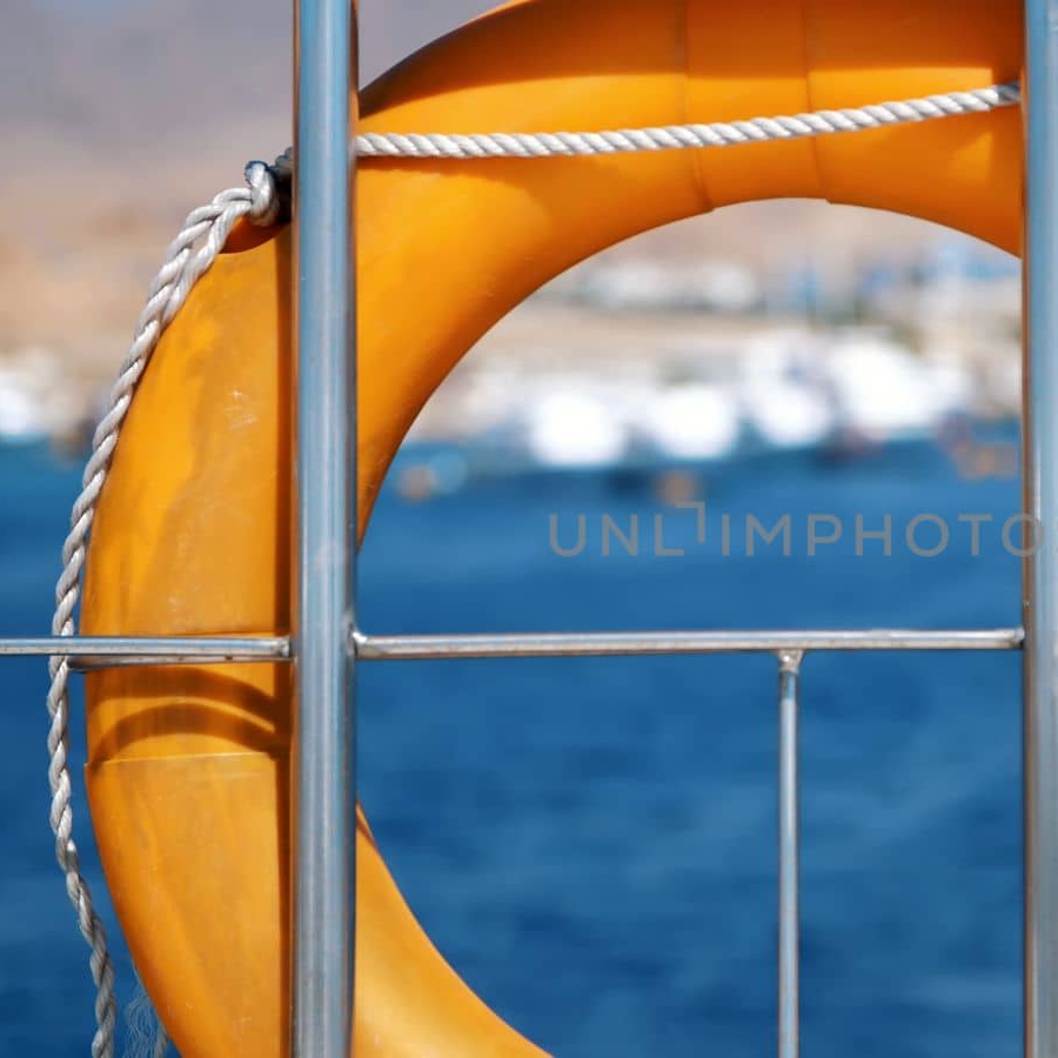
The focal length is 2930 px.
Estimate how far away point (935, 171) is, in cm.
160.2
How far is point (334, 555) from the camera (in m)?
1.495
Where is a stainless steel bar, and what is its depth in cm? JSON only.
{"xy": [681, 641], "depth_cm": 146.0}
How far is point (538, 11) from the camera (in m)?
1.603
